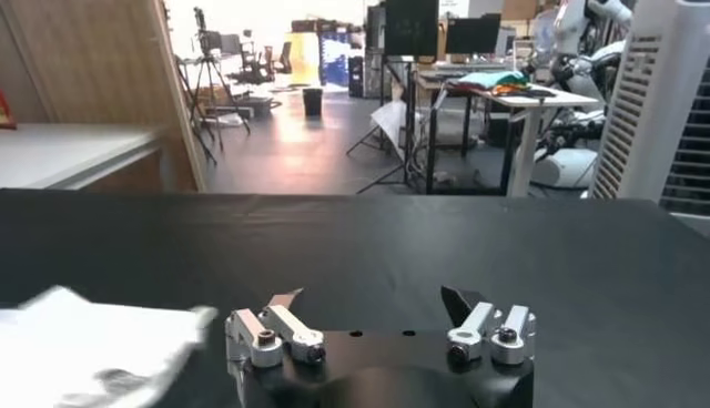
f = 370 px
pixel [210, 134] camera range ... 413.9 centimetres.
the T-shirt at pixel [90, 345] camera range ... 30.5 centimetres.
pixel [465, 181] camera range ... 278.0 centimetres.
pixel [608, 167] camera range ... 119.1 centimetres.
